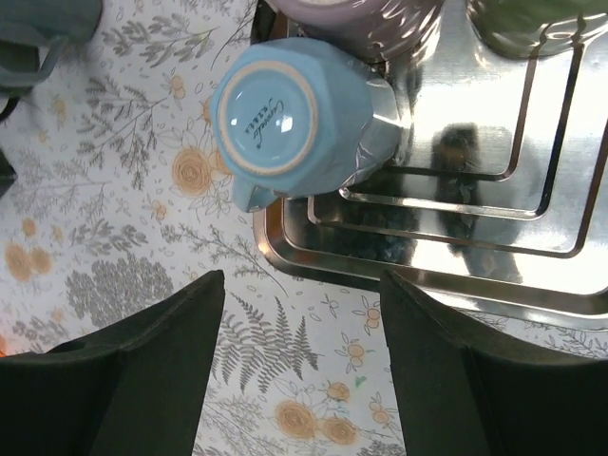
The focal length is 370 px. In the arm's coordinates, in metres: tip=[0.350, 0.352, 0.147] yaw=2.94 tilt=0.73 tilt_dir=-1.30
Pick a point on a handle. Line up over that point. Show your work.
Handle: pixel (250, 197)
Going straight down, the gripper lands at: (372, 219)
Error right in the picture: about -0.058 m
Error up in the picture: about 0.022 m
Picture right, in the arm's axes = (cos(yaw), sin(yaw)) = (cos(2.94), sin(2.94)) = (-0.980, 0.200)
Picture up, in the arm's axes = (-sin(yaw), cos(yaw)) = (-0.200, -0.980)
Move = error right * picture right + error up * picture up = -0.058 * (-0.980, 0.200) + 0.022 * (-0.200, -0.980) = (0.052, -0.033) m
New position = tip + move = (0.350, 0.352) + (0.052, -0.033) = (0.402, 0.319) m
Length of the move = sqrt(0.052^2 + (-0.033)^2) = 0.062 m
Lined up to begin with (within 0.02 m)? 0.062 >= 0.02, so no
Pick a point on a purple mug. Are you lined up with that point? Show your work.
Purple mug: pixel (374, 30)
Going straight down, the gripper lands at: (372, 219)
Error right in the picture: about 0.011 m
Error up in the picture: about 0.106 m
Picture right, in the arm's axes = (cos(yaw), sin(yaw)) = (cos(2.94), sin(2.94)) = (-0.980, 0.200)
Picture up, in the arm's axes = (-sin(yaw), cos(yaw)) = (-0.200, -0.980)
Move = error right * picture right + error up * picture up = 0.011 * (-0.980, 0.200) + 0.106 * (-0.200, -0.980) = (-0.032, -0.102) m
New position = tip + move = (0.350, 0.352) + (-0.032, -0.102) = (0.318, 0.250) m
Length of the move = sqrt((-0.032)^2 + (-0.102)^2) = 0.107 m
Lined up (within 0.02 m)? 0.107 >= 0.02, so no
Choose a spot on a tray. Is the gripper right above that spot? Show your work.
Tray: pixel (482, 211)
Going straight down, the gripper lands at: (372, 219)
Error right in the picture: about 0.071 m
Error up in the picture: about 0.010 m
Picture right, in the arm's axes = (cos(yaw), sin(yaw)) = (cos(2.94), sin(2.94)) = (-0.980, 0.200)
Picture up, in the arm's axes = (-sin(yaw), cos(yaw)) = (-0.200, -0.980)
Move = error right * picture right + error up * picture up = 0.071 * (-0.980, 0.200) + 0.010 * (-0.200, -0.980) = (-0.072, 0.004) m
New position = tip + move = (0.350, 0.352) + (-0.072, 0.004) = (0.278, 0.356) m
Length of the move = sqrt((-0.072)^2 + 0.004^2) = 0.072 m
Lined up (within 0.02 m)? 0.072 >= 0.02, so no
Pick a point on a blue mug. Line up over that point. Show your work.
Blue mug: pixel (305, 116)
Going straight down, the gripper lands at: (372, 219)
Error right in the picture: about -0.005 m
Error up in the picture: about 0.064 m
Picture right, in the arm's axes = (cos(yaw), sin(yaw)) = (cos(2.94), sin(2.94)) = (-0.980, 0.200)
Picture up, in the arm's axes = (-sin(yaw), cos(yaw)) = (-0.200, -0.980)
Move = error right * picture right + error up * picture up = -0.005 * (-0.980, 0.200) + 0.064 * (-0.200, -0.980) = (-0.008, -0.064) m
New position = tip + move = (0.350, 0.352) + (-0.008, -0.064) = (0.342, 0.288) m
Length of the move = sqrt((-0.008)^2 + (-0.064)^2) = 0.064 m
Lined up to begin with (within 0.02 m)? 0.064 >= 0.02, so no
